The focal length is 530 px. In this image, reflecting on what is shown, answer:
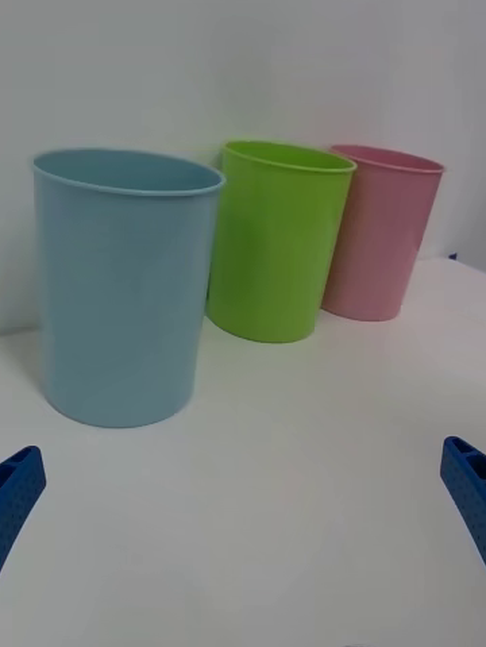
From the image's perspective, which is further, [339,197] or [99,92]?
[339,197]

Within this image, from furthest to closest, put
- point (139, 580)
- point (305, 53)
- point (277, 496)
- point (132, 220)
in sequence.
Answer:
1. point (305, 53)
2. point (277, 496)
3. point (132, 220)
4. point (139, 580)

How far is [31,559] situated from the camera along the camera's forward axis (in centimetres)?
35.9

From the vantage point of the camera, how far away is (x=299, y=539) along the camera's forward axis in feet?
1.33

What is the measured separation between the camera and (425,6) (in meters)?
0.77

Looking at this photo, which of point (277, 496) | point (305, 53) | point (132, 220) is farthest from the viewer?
point (305, 53)

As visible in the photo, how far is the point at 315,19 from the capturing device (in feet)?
2.18

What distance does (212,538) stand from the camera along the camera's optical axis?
1.296 ft

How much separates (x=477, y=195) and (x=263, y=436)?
812 mm

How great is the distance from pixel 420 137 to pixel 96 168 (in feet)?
1.98

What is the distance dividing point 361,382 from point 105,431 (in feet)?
0.97

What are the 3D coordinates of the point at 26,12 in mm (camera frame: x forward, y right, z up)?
(483, -202, 289)

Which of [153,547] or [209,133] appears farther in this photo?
[209,133]

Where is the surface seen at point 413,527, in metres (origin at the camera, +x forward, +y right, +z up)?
(0.431, 0.138, -0.165)

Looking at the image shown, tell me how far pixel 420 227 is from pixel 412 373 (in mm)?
209

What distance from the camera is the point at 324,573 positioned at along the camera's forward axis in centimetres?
38.0

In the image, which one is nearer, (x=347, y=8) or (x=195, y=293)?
(x=195, y=293)

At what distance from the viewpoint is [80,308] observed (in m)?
0.43

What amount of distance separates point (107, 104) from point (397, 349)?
46.6cm

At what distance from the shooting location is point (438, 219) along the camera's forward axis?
40.17 inches

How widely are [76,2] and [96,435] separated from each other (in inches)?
16.29

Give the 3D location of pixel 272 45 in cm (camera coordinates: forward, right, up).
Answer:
(64.6, 3.6, 34.6)

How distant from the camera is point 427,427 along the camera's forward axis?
0.56 meters
